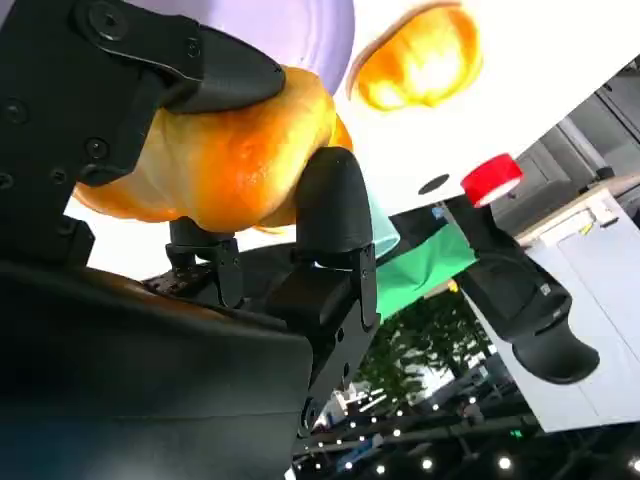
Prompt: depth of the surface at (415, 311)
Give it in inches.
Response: 168.1 in

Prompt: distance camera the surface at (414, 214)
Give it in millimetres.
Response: 1029 mm

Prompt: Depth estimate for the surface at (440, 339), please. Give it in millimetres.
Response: 4215 mm

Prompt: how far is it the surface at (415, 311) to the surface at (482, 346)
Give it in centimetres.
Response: 81.6 cm

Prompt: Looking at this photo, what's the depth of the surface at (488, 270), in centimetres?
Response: 133.7 cm

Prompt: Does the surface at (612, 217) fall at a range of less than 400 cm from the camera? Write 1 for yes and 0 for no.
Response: 1

